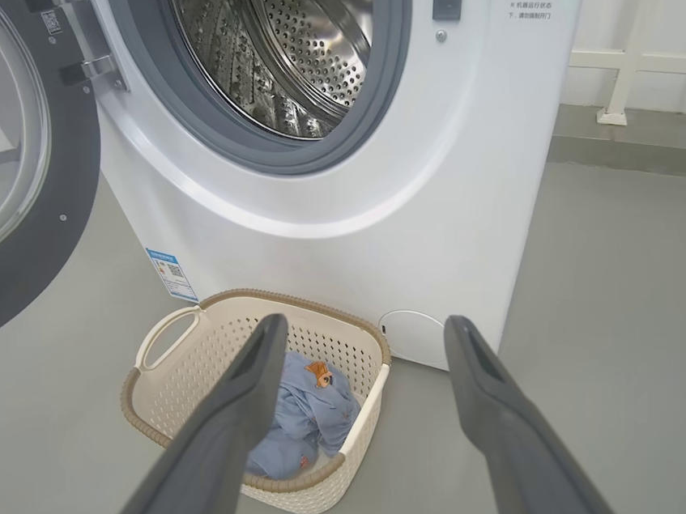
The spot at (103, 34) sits 0.428 meters from the camera.
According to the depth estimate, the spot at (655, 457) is 0.430 meters from the camera.
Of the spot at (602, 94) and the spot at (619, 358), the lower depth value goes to the spot at (619, 358).
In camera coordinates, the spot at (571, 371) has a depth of 0.527 meters.
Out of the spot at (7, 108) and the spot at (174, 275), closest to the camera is the spot at (7, 108).
